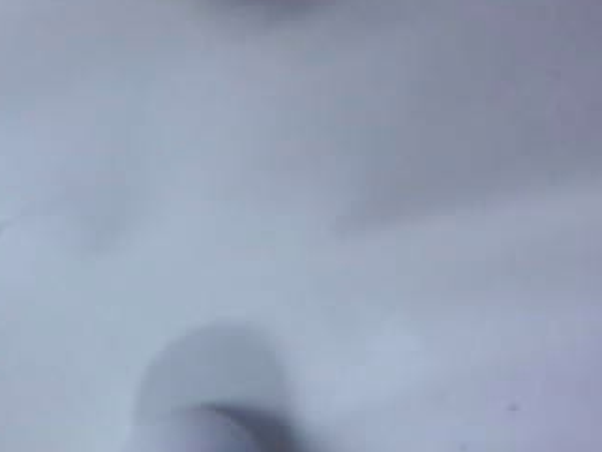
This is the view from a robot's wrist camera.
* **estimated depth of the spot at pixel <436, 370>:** 15.5 cm
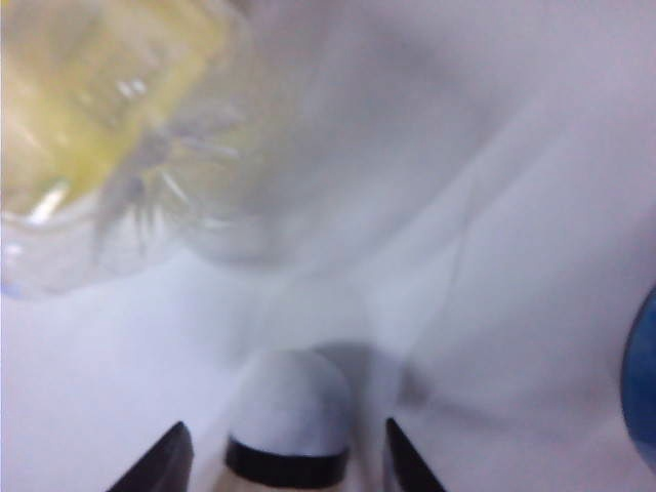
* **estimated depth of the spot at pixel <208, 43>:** 10.4 cm
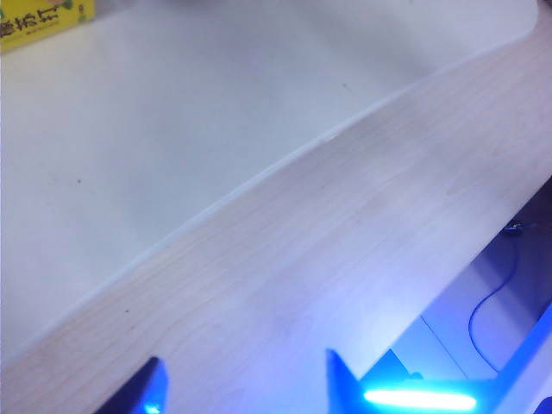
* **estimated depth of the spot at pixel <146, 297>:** 25.7 cm
